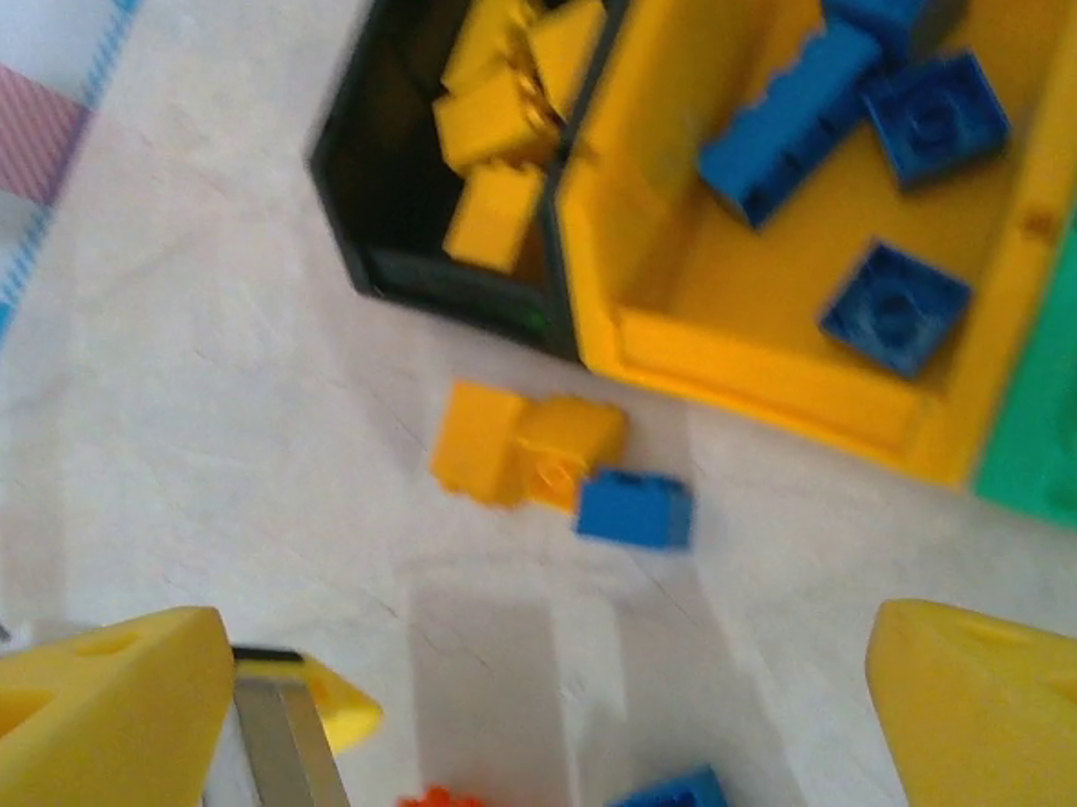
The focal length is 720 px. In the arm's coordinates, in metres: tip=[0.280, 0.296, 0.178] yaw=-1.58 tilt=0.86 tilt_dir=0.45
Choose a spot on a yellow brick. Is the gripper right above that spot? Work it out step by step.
Yellow brick: pixel (504, 4)
Where the gripper would land: (782, 606)
Error right in the image ≈ -0.080 m
Error up in the image ≈ 0.243 m
Image right, in the arm's axes = (cos(yaw), sin(yaw)) = (cos(-1.58), sin(-1.58)) = (-0.009, -1.000)
Image up, in the arm's axes = (-sin(yaw), cos(yaw)) = (1.000, -0.009)
Move = error right · image right + error up · image up = -0.080 · (-0.009, -1.000) + 0.243 · (1.000, -0.009) = (0.244, 0.078) m
Goal = tip + move = (0.280, 0.296) + (0.244, 0.078) = (0.524, 0.374) m
Length of the move = √(0.244² + 0.078²) = 0.256 m
Lined up (within 0.02 m)? 0.256 ≥ 0.02, so no
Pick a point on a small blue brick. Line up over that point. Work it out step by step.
Small blue brick: pixel (899, 305)
Where the gripper would land: (782, 606)
Error right in the image ≈ 0.047 m
Error up in the image ≈ 0.086 m
Image right, in the arm's axes = (cos(yaw), sin(yaw)) = (cos(-1.58), sin(-1.58)) = (-0.009, -1.000)
Image up, in the arm's axes = (-sin(yaw), cos(yaw)) = (1.000, -0.009)
Move = error right · image right + error up · image up = 0.047 · (-0.009, -1.000) + 0.086 · (1.000, -0.009) = (0.086, -0.048) m
Goal = tip + move = (0.280, 0.296) + (0.086, -0.048) = (0.366, 0.248) m
Length of the move = √(0.086² + (-0.048)²) = 0.098 m
Lined up before the move (within 0.02 m)? 0.098 ≥ 0.02, so no
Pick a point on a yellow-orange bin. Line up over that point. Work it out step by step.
Yellow-orange bin: pixel (700, 305)
Where the gripper would land: (782, 606)
Error right in the image ≈ -0.017 m
Error up in the image ≈ 0.106 m
Image right, in the arm's axes = (cos(yaw), sin(yaw)) = (cos(-1.58), sin(-1.58)) = (-0.009, -1.000)
Image up, in the arm's axes = (-sin(yaw), cos(yaw)) = (1.000, -0.009)
Move = error right · image right + error up · image up = -0.017 · (-0.009, -1.000) + 0.106 · (1.000, -0.009) = (0.106, 0.016) m
Goal = tip + move = (0.280, 0.296) + (0.106, 0.016) = (0.386, 0.312) m
Length of the move = √(0.106² + 0.016²) = 0.107 m
Lined up before the move (within 0.02 m)? 0.107 ≥ 0.02, so no
